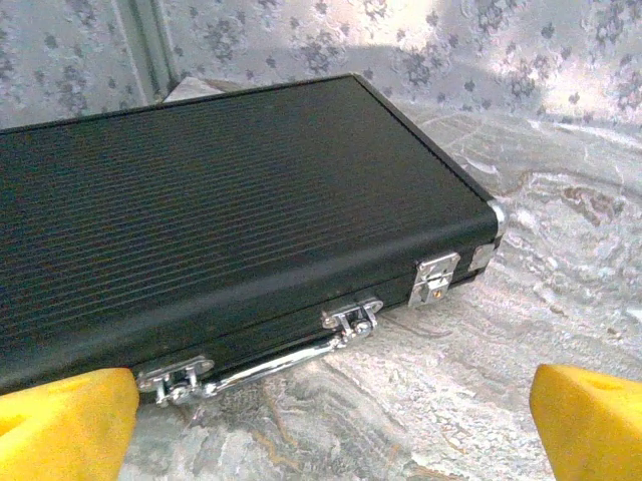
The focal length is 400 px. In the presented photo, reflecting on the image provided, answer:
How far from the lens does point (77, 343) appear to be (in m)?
0.159

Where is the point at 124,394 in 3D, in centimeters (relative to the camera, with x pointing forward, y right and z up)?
(8.9, -4.6, -3.5)

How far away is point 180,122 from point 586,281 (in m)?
0.313

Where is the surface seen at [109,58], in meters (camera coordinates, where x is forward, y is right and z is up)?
(0.401, -0.223, 0.188)

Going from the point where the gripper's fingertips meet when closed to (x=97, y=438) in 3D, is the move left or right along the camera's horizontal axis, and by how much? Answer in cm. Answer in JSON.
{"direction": "left", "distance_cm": 4.8}

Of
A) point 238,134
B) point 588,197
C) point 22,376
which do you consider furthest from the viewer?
point 588,197

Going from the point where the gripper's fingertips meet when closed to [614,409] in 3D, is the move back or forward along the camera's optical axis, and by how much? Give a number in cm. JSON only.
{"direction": "back", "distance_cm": 2.5}

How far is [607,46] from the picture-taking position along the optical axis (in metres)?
0.390

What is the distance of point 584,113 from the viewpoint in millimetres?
436

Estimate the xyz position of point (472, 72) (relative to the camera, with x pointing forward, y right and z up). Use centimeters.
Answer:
(42.8, 16.1, 18.5)

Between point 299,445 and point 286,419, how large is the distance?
0.59 inches

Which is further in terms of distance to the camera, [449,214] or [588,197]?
[588,197]

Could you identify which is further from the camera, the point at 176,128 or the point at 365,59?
the point at 365,59

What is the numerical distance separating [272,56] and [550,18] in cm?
29.2

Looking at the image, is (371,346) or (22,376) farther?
(371,346)

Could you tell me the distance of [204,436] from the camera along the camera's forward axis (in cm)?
20.2

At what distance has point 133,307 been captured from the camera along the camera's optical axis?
0.169 m

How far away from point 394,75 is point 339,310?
1.096 feet

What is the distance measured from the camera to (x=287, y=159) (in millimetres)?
252

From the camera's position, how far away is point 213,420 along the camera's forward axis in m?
0.208

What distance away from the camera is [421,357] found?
0.777 ft

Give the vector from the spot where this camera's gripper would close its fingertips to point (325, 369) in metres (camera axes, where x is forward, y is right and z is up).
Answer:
(0.137, -0.002, -0.040)

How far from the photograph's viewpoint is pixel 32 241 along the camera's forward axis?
19.4 centimetres

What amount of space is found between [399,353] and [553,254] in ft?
0.502

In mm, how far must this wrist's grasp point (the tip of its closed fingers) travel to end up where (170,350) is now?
109

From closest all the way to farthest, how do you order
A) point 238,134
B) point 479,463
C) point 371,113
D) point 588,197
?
point 479,463 → point 238,134 → point 371,113 → point 588,197

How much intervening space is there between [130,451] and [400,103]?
0.405 meters
